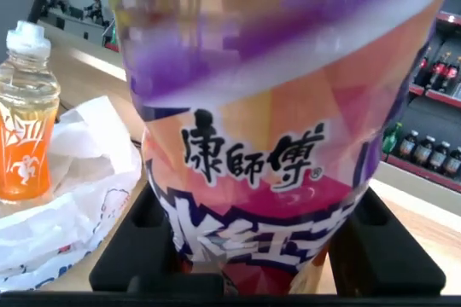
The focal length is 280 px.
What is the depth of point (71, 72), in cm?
74.9
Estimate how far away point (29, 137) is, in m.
0.34
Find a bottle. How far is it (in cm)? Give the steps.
Location: (25, 89)
Edge pixels: (23, 200), (24, 21)
Apparent span = sqrt((24 - 23)**2 + (200 - 21)**2) = 179 px
Real span ~ 21.9 cm
Depth = focal length * real span / apparent span = 280 * 21.9 / 179 = 34.3 cm
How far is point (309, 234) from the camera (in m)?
0.07
